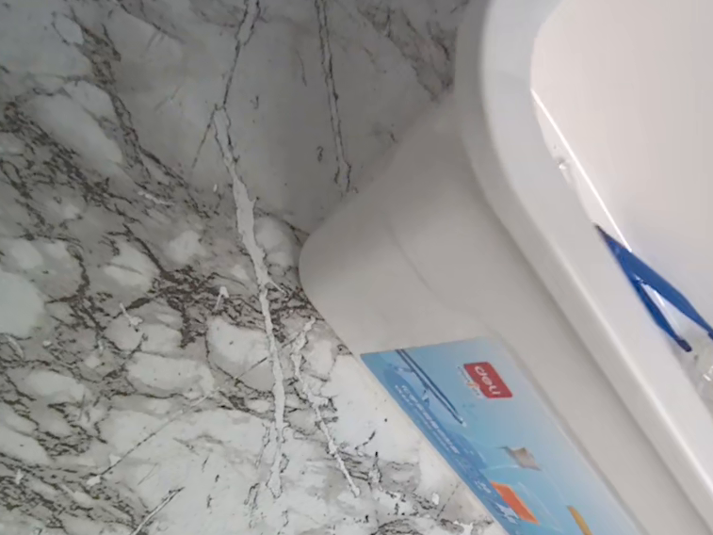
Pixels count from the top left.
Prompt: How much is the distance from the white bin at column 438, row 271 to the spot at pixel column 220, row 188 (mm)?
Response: 129 millimeters

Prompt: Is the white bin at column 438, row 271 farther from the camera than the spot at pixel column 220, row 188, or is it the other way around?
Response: the spot at pixel column 220, row 188

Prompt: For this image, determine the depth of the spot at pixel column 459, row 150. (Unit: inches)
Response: 6.0 inches

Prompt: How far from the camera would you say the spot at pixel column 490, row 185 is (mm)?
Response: 131 millimeters

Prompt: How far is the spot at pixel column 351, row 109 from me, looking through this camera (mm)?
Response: 321 millimeters

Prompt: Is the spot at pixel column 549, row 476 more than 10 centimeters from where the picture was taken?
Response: yes

